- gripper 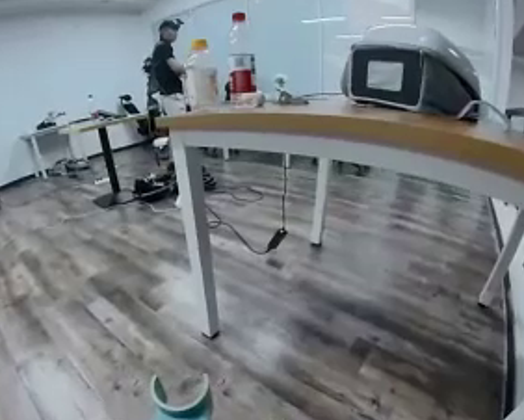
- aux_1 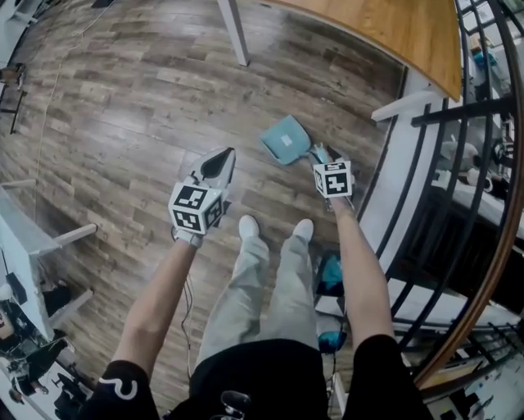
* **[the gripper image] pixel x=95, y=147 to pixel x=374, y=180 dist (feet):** 15.0
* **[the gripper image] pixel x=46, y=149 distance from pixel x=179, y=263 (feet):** 13.9
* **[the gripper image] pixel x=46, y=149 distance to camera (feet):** 13.0
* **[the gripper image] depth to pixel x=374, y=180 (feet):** 9.9
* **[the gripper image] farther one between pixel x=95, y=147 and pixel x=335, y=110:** pixel x=95, y=147
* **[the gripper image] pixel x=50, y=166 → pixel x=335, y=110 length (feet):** 16.8
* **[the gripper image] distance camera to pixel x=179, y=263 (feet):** 4.8
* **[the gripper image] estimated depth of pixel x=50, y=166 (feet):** 13.4
